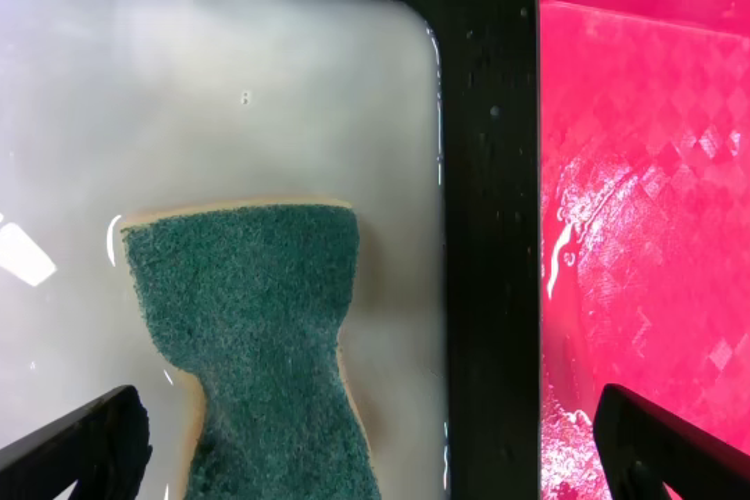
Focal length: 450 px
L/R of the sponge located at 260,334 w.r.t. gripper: Left
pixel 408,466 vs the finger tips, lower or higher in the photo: Lower
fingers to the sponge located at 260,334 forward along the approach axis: 19 mm
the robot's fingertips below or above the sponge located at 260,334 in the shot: Below
